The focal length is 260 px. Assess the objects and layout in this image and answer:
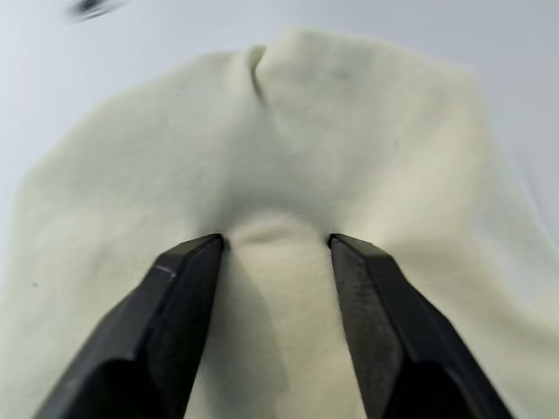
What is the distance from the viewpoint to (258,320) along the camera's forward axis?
0.087 m

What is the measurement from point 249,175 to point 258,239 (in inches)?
0.94

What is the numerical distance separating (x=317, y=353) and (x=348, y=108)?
91mm

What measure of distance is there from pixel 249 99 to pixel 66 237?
0.265ft

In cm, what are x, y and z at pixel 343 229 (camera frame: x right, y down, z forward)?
(2.4, 0.2, 9.8)

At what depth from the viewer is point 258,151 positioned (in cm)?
10.0

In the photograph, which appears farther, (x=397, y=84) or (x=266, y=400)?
(x=397, y=84)

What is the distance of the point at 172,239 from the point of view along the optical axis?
94mm

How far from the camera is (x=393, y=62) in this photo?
0.105m

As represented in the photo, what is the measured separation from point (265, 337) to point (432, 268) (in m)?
0.060

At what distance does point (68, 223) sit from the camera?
9.2cm

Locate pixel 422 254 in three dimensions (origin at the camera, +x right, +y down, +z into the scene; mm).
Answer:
(48, 10, 90)

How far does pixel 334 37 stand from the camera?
0.333ft

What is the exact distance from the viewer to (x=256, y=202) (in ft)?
0.320

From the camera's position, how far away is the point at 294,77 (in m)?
0.099

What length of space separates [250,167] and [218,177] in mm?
12

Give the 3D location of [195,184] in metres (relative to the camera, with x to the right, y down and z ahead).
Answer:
(-0.030, -0.014, 0.096)

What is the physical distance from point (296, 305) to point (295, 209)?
0.034m

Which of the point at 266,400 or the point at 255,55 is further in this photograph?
the point at 255,55

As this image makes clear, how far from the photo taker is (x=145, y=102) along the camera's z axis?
0.335 feet
